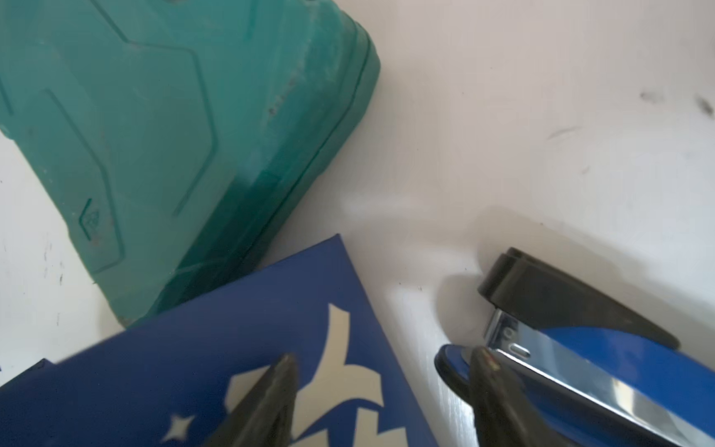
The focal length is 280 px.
the blue-and-black stapler located at 598,363-the spot at 111,197 closer to camera - the blue-and-black stapler located at 598,363
the spot at 644,85-the spot at 449,433 closer to camera - the spot at 644,85
the spot at 332,35-the spot at 187,154 closer to camera - the spot at 332,35
the blue-and-black stapler located at 598,363 to the spot at 644,85 dist - 11cm
the spot at 187,154 to the spot at 111,197 dist - 6cm
